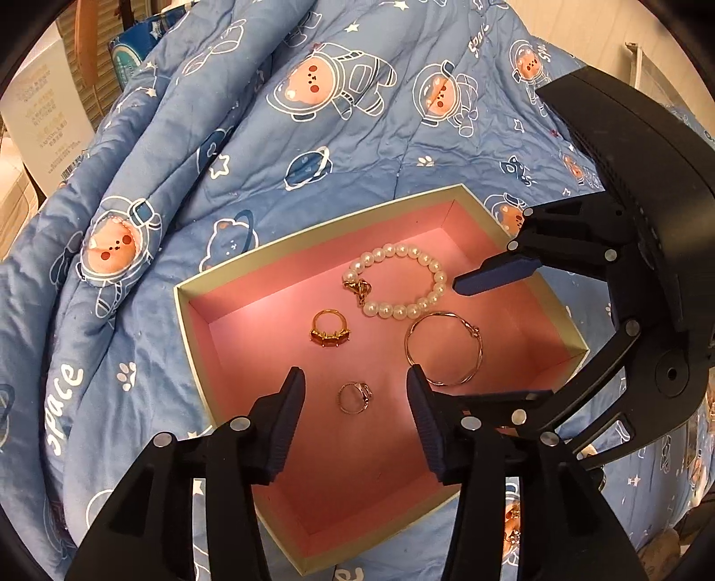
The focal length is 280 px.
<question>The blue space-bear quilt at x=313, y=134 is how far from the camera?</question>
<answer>It's 20.3 cm away.</answer>
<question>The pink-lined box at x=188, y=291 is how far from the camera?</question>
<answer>It's 12.4 cm away.</answer>
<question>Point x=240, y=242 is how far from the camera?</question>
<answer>It's 18.6 cm away.</answer>
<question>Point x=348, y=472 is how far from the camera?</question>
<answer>It's 13.1 cm away.</answer>
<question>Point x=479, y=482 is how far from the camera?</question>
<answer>It's 5.2 cm away.</answer>
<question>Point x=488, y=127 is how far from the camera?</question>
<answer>It's 26.8 cm away.</answer>
